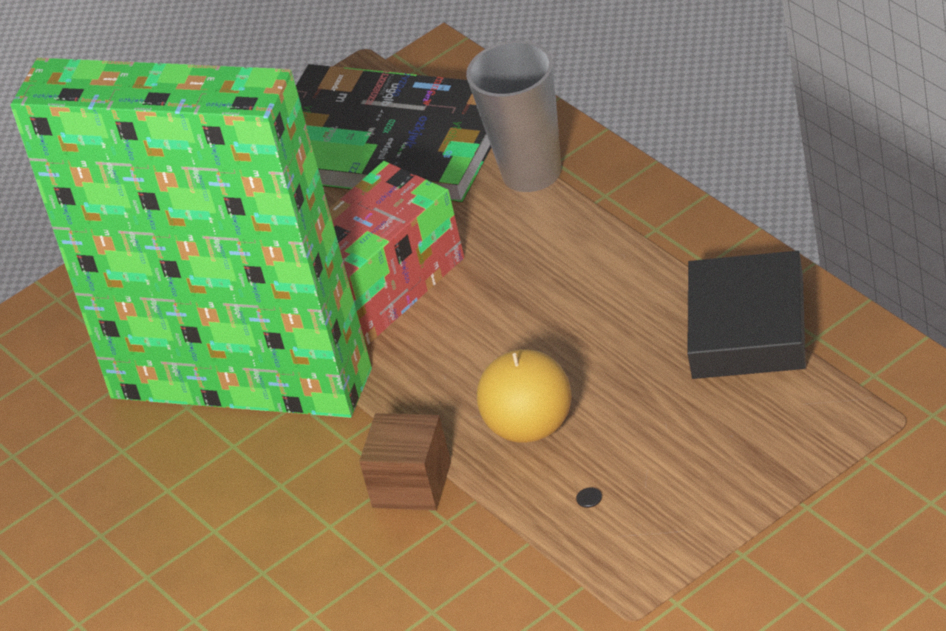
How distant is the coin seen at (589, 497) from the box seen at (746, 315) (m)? I get 0.2m.
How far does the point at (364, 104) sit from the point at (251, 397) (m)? The distance is about 0.3m.
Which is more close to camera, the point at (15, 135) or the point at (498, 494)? The point at (498, 494), it seems.
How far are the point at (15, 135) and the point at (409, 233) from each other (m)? roughly 1.8m
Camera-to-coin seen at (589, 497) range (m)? Approximately 2.4m.
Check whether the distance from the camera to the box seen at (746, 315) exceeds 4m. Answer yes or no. No.
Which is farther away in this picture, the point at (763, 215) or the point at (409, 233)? I think the point at (763, 215).
